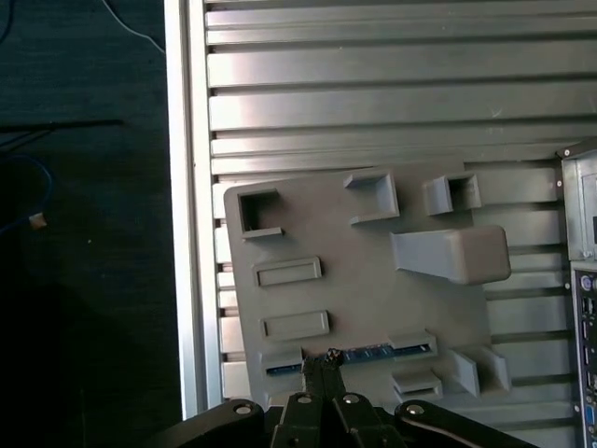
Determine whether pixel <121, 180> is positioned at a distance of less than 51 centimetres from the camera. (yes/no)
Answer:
No.
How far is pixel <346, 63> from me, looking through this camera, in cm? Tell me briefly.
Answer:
The depth of pixel <346, 63> is 33.8 centimetres.
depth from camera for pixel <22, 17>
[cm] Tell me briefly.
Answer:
The distance from the camera to pixel <22, 17> is 119.5 centimetres.
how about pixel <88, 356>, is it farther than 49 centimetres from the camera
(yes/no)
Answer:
Yes.
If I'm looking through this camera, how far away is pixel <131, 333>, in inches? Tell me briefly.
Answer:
The range from the camera to pixel <131, 333> is 44.9 inches.
